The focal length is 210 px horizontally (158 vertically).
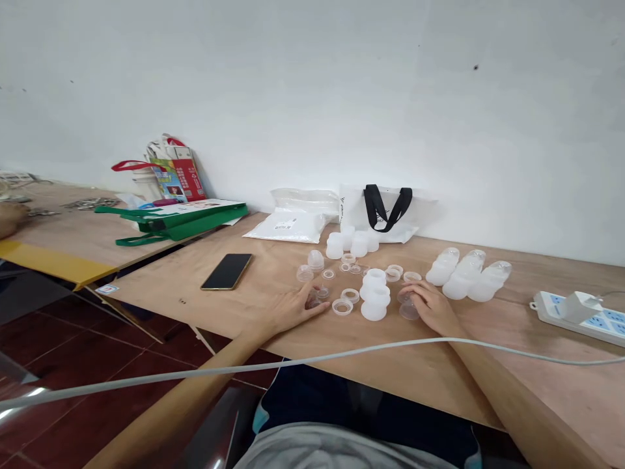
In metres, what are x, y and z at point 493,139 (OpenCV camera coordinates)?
(1.043, -0.725, 1.097)

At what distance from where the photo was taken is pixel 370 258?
2.026 ft

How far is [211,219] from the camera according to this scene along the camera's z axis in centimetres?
81.1

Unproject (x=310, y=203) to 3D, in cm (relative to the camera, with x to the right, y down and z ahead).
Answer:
(-0.3, -15.9, 81.7)

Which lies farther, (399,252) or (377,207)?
(399,252)

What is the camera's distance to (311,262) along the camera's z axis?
56.4 cm

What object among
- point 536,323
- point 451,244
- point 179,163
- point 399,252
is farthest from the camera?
point 179,163

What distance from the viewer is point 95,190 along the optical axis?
4.467 ft

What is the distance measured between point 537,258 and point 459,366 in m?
0.574

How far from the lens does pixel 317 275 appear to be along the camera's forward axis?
554 millimetres

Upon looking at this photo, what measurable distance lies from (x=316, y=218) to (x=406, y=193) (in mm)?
321

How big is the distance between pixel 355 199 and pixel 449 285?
380 mm

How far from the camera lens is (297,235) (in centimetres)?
67.9

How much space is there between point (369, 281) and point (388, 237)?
11.92 inches

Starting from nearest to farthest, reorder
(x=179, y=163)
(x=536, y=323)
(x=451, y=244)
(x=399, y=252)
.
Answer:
(x=536, y=323)
(x=399, y=252)
(x=451, y=244)
(x=179, y=163)

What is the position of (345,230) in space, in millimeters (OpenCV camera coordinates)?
(102, -18, 625)

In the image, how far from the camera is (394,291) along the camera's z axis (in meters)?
0.509

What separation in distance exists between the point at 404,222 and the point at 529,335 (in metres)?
0.448

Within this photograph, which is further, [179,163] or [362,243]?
[179,163]

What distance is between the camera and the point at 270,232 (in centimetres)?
73.4

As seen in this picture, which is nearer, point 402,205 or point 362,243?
point 402,205

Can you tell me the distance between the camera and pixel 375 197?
1.752ft

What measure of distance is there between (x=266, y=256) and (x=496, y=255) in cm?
72.7
